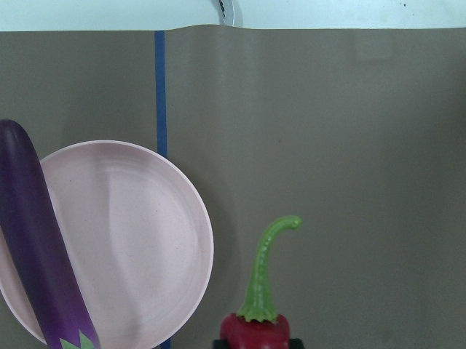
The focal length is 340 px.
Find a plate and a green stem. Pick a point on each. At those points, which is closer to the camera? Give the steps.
Plate: pixel (133, 217), depth ~ 33.5 cm
Green stem: pixel (258, 308), depth ~ 13.2 cm
Comparison: 13.2 < 33.5
Closer to the camera: green stem
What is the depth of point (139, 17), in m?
0.45
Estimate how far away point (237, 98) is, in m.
0.35
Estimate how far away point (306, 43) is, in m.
0.35
